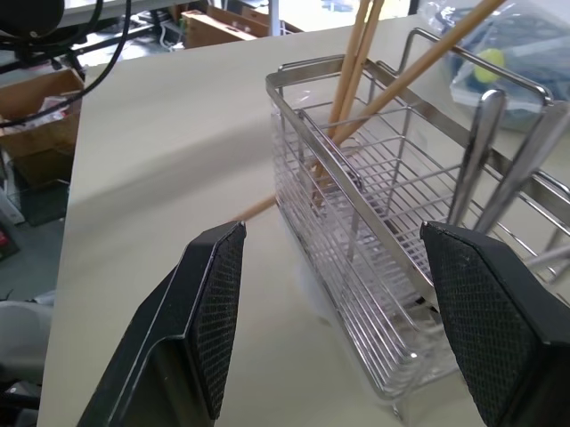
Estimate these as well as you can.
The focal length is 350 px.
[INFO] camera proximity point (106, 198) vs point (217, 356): Point (217, 356)
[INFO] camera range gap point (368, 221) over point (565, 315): 0.11 m
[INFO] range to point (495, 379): 0.06 m
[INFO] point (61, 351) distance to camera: 0.27 m
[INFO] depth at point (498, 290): 0.06 m
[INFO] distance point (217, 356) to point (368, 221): 0.11 m
